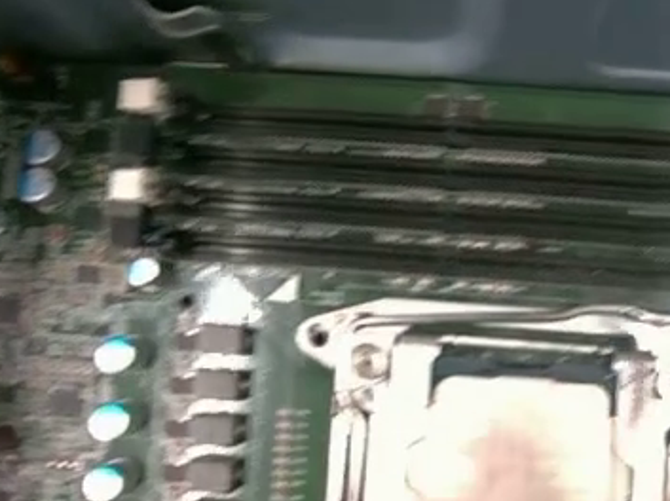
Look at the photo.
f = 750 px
The z-distance from the camera to the cpu at (515, 467) is 16.1 cm.
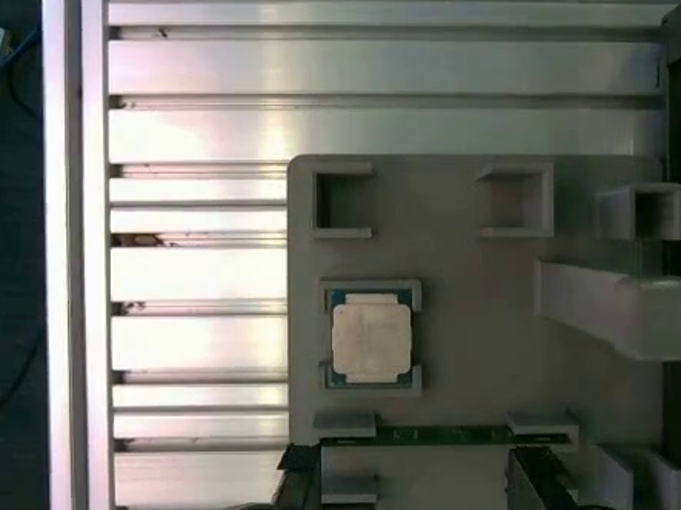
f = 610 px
The z-distance from the camera to the cpu at (372, 335) is 33.3 cm.
